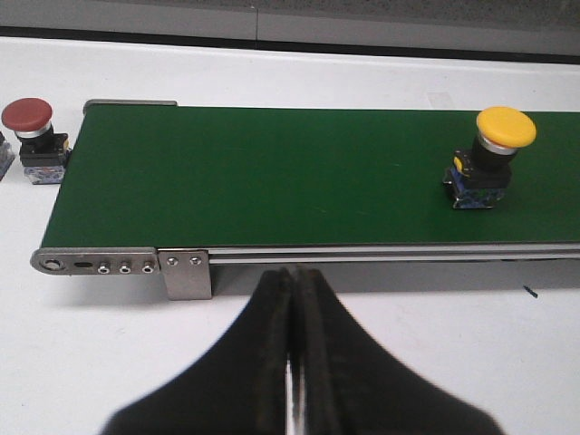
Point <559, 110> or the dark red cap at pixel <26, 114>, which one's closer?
dark red cap at pixel <26, 114>
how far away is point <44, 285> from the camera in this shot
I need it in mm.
353
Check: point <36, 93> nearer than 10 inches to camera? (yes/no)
No.
